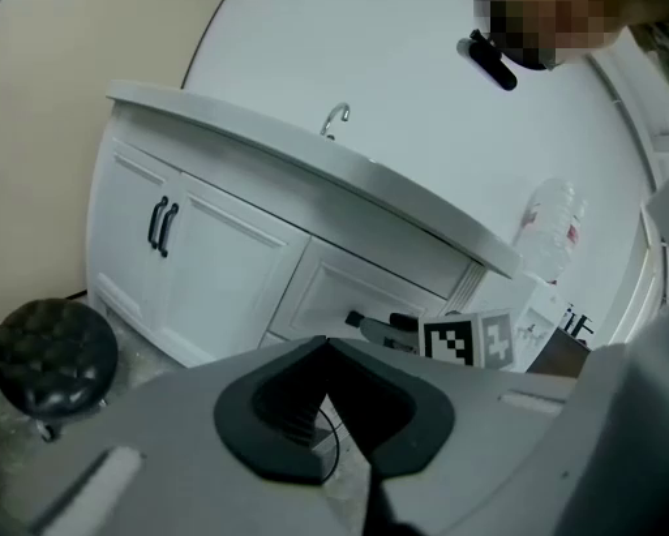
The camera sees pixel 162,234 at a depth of 31.3 cm.
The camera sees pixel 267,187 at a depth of 29.9 cm.
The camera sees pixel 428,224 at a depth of 27.1 cm.
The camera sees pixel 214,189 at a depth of 30.1 cm.
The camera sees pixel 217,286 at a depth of 36.2 cm.
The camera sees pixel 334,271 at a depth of 34.7 cm.
